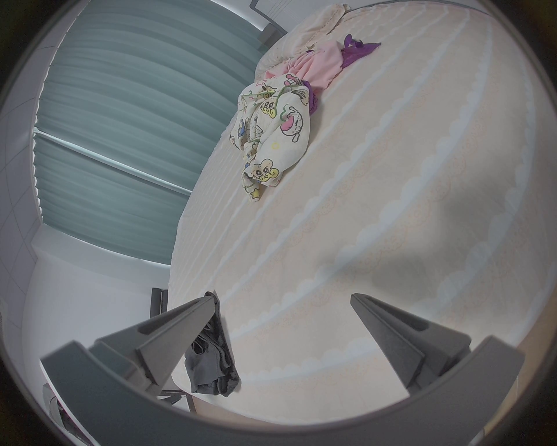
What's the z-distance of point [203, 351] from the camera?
Close to 8.9 in.

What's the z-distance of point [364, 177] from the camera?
Close to 5.6 in.

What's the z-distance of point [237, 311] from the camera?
Close to 9.4 in.

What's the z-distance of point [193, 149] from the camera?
Close to 51.4 in.

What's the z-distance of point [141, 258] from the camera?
Close to 75.2 in.

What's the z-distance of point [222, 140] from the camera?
Close to 36.0 in.

